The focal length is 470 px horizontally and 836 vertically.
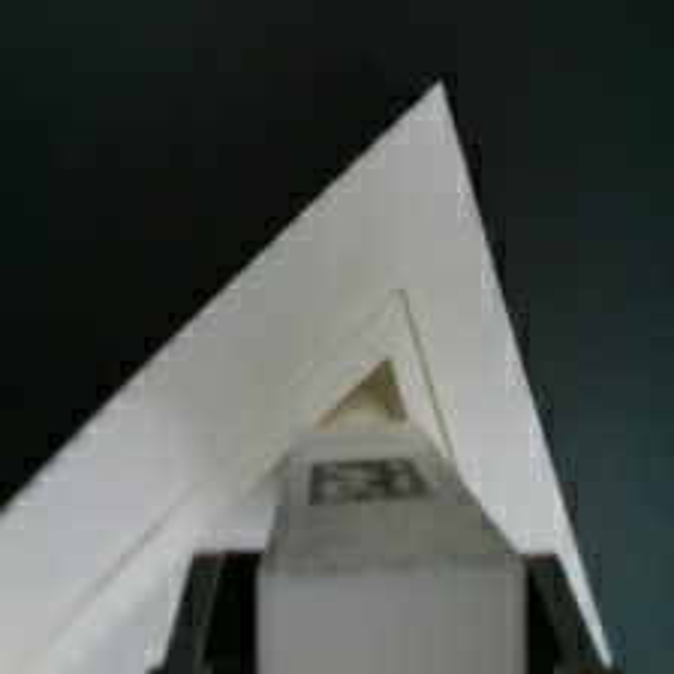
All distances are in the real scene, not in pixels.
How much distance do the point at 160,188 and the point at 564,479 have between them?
13.1 cm

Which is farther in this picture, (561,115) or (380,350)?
(561,115)

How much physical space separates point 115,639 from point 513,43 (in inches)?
6.14

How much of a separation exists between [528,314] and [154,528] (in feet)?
0.36

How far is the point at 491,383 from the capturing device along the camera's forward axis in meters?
0.12

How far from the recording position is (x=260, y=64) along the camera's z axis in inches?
5.45

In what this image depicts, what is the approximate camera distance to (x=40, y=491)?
118 millimetres

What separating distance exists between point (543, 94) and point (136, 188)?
0.393 ft

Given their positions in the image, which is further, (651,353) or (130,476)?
(651,353)

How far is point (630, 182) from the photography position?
5.50 inches

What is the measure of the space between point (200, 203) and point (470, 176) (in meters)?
0.08

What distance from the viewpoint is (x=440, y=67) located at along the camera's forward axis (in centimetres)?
13.8

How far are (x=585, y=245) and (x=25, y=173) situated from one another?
16.6 centimetres

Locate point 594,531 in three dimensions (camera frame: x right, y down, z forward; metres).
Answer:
(0.078, 0.035, 0.147)

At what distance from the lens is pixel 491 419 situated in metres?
0.12

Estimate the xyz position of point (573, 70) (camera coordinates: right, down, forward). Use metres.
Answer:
(0.067, -0.042, 0.138)

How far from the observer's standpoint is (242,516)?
14.4 centimetres

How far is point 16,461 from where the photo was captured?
147mm

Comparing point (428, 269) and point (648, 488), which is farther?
point (648, 488)

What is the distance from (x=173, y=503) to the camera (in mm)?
118

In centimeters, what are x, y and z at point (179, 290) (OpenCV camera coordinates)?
(-4.9, -0.7, 14.3)
